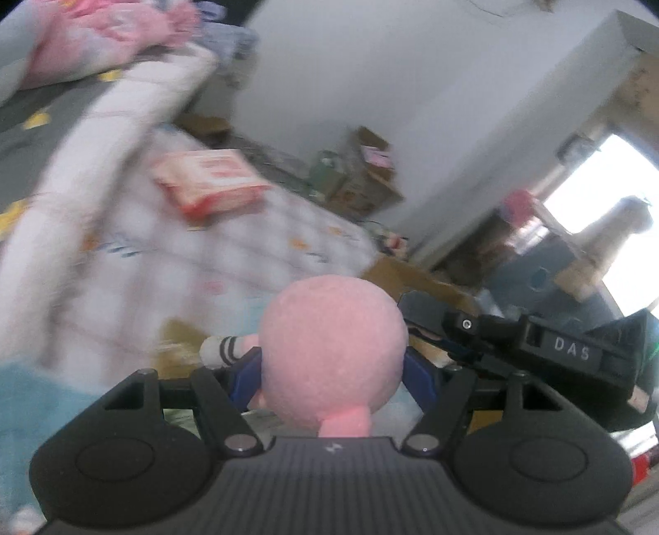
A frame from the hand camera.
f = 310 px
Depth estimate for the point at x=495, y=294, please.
2.38 metres
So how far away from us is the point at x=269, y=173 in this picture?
1.72 metres
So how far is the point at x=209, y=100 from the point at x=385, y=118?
1.16 metres
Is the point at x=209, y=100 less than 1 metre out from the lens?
Nope
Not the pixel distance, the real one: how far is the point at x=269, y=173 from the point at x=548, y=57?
1.94 metres
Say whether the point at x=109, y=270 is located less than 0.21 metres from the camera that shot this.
Nope
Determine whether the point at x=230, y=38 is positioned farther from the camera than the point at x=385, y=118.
Nope
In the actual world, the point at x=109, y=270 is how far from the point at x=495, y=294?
2.70 metres
